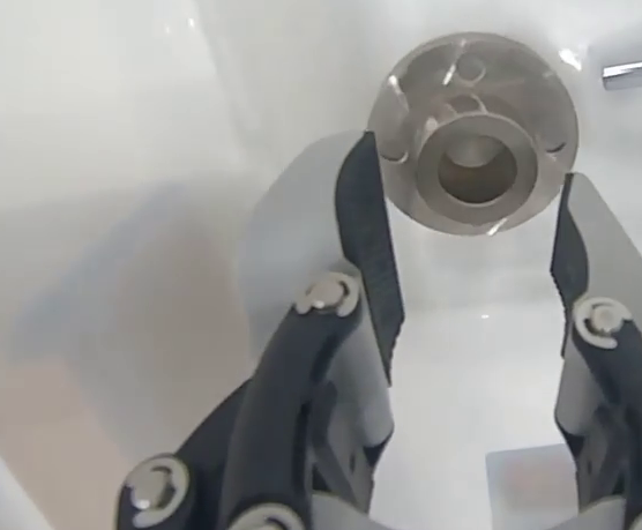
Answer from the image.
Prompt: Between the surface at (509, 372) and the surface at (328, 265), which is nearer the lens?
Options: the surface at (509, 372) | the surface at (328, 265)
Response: the surface at (328, 265)

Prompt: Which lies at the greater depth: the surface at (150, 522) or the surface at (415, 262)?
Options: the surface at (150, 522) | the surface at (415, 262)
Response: the surface at (415, 262)

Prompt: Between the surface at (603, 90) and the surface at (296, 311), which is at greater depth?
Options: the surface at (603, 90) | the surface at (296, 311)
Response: the surface at (603, 90)

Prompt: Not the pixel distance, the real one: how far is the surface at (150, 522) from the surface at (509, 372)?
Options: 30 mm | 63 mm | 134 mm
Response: 134 mm

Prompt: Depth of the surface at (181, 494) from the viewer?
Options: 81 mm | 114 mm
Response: 81 mm

